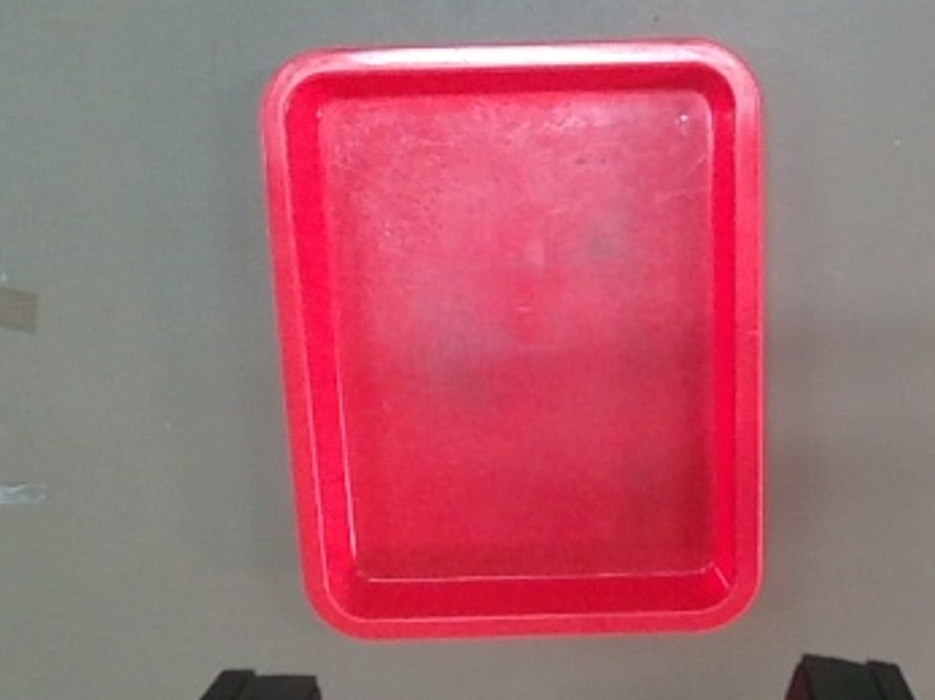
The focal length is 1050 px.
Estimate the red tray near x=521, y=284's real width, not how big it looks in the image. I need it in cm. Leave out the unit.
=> 26
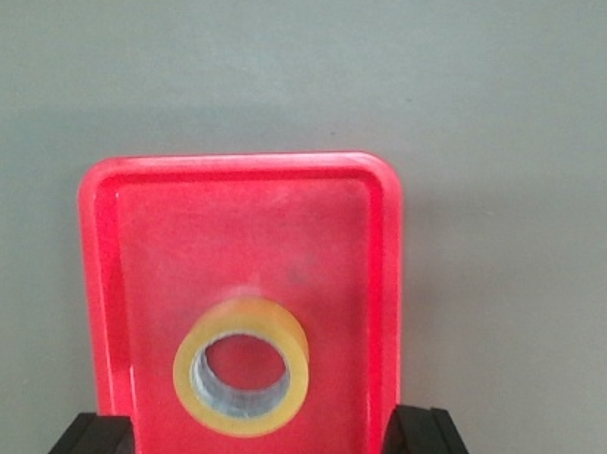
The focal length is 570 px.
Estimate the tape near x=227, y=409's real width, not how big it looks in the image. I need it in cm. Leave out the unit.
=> 11
